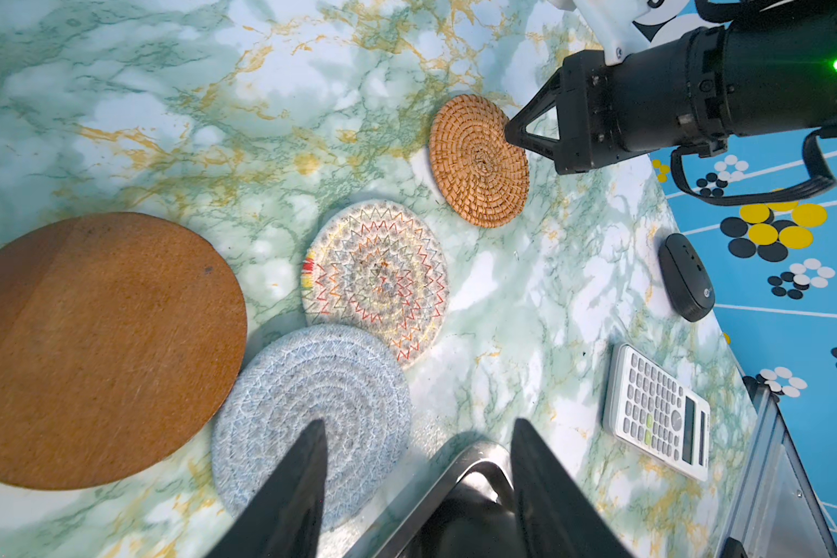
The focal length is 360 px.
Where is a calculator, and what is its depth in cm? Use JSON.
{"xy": [656, 416], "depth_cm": 35.6}
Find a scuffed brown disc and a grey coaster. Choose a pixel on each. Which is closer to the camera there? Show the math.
Scuffed brown disc: at (89, 335), depth ≈ 16.0 cm
Grey coaster: at (328, 372), depth ≈ 21.3 cm
Depths: 16.0 < 21.3
Closer: scuffed brown disc
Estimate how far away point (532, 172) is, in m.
0.34
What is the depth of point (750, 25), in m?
0.17
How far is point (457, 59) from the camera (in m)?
0.32
